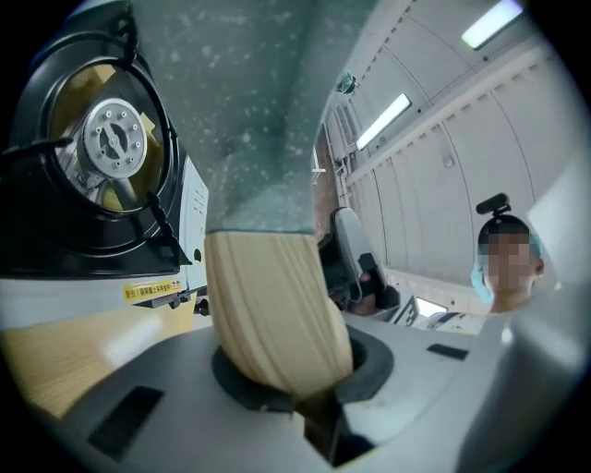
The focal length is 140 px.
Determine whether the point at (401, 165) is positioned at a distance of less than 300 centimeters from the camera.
yes
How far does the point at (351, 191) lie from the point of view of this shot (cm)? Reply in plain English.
The camera is separated from the point at (351, 191) by 332.5 centimeters.
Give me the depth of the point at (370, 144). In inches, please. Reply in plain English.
Along the camera's viewing axis, the point at (370, 144) is 91.3 inches out.
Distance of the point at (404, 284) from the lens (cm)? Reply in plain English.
The point at (404, 284) lies at roughly 193.8 centimeters from the camera.
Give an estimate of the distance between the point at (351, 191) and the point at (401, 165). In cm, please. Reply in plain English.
Straight-line distance, the point at (351, 191) to the point at (401, 165): 155.1 centimeters.
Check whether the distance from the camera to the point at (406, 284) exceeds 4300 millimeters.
no
